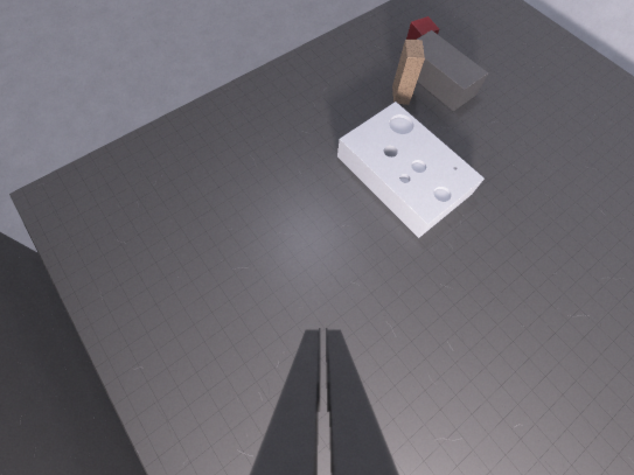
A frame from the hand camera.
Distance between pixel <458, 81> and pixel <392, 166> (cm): 18
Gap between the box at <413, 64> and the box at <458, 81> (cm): 2
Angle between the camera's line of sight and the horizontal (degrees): 66
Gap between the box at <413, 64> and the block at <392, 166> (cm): 3
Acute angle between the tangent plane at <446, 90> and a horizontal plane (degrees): 90
